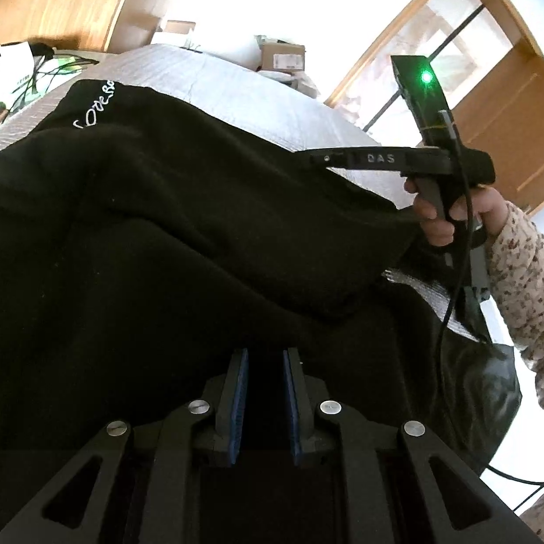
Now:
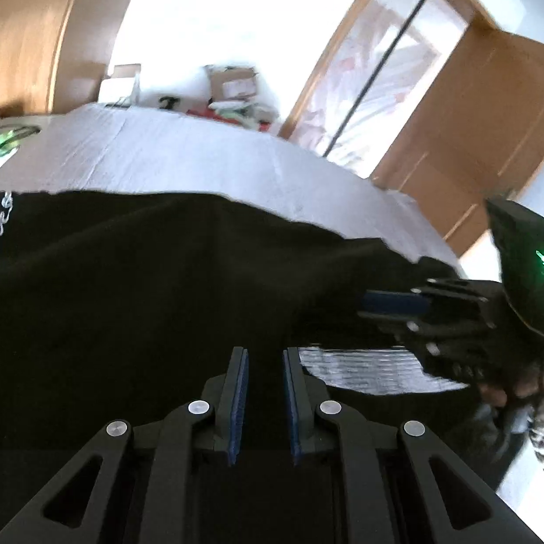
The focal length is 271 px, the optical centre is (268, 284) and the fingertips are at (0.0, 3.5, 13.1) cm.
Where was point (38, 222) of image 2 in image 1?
[139, 112]
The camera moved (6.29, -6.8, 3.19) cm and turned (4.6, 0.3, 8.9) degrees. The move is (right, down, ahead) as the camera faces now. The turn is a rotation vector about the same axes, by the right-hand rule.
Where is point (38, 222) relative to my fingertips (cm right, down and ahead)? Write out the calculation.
In image 1: (139, 112)
Lens distortion: too large to triangulate
Estimated depth ≈ 14.7 cm
Right of the camera ≈ -17.5 cm
Down from the camera ≈ -4.7 cm
Offset = (right, down, depth) - fingertips = (-17.5, -4.7, 14.7) - (0.0, 3.5, 13.1) = (-17.5, -8.2, 1.6) cm
If I closed now, would that point be between the fingertips? no
